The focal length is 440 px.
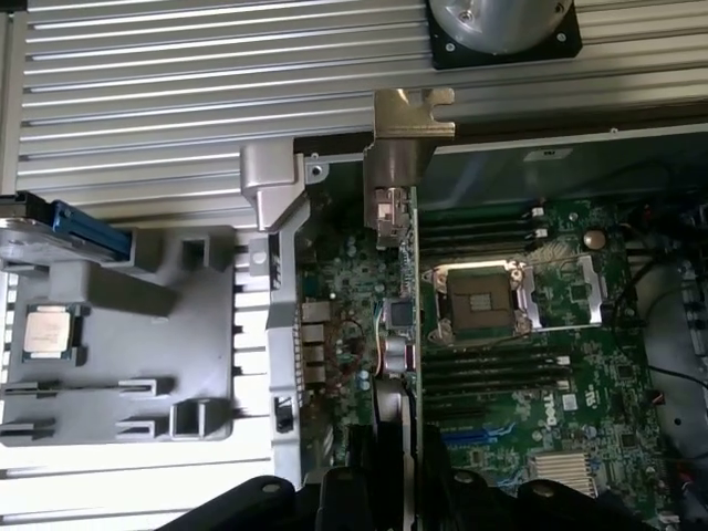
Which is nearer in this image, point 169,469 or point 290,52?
point 169,469

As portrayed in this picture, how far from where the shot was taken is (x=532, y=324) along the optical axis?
0.388 meters

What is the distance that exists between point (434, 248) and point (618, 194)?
7.09 inches

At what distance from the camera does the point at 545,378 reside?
0.382 m

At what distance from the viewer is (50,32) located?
0.502 metres

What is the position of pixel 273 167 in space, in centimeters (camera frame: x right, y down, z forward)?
(-4.9, -6.4, 27.2)

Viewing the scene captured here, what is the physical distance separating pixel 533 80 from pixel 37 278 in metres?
0.553

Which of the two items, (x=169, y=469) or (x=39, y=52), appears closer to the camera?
(x=169, y=469)

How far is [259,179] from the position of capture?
0.891 ft

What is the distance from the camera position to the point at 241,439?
0.407 m

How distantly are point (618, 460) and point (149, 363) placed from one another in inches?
17.12

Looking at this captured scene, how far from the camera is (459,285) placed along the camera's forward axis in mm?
404

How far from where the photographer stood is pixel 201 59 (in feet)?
1.586

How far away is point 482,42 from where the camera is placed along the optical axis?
45.4 centimetres

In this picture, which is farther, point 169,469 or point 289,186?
point 169,469

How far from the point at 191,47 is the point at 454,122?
30.6 cm

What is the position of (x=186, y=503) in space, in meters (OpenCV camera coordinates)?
(-0.153, 0.215, 0.397)

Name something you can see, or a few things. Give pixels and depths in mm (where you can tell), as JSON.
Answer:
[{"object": "empty CPU socket", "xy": [487, 299], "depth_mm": 402}, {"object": "gpu", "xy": [413, 333]}, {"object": "motherboard", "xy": [510, 333], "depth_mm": 395}]
